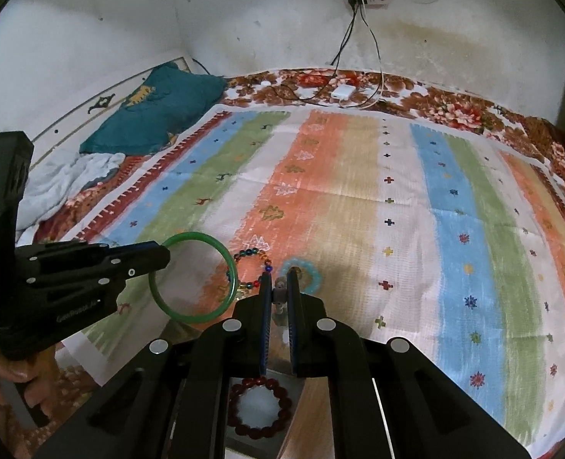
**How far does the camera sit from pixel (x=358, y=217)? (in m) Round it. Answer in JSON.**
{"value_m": 0.37}

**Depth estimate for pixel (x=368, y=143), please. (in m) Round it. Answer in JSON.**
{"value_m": 0.53}

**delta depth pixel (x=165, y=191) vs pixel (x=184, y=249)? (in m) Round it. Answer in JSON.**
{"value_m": 0.12}

